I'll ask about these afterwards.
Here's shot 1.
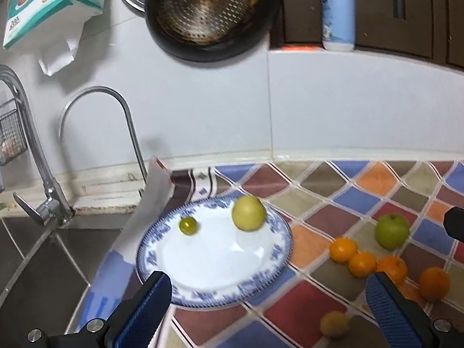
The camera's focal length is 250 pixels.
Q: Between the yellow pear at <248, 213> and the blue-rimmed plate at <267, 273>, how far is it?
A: About 9.4 cm apart.
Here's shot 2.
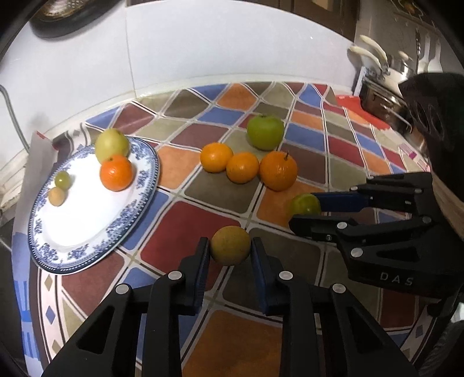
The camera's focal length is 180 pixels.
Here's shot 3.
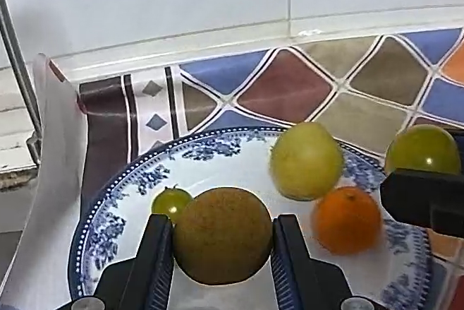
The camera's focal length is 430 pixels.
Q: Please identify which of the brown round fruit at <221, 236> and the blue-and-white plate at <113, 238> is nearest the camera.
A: The brown round fruit is nearer the lens.
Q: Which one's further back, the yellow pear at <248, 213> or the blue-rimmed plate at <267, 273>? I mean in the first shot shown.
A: I'd go with the yellow pear.
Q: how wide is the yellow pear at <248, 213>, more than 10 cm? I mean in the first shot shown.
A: No.
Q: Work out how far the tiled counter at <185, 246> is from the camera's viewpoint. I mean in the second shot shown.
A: It's roughly 14.1 cm from the lens.
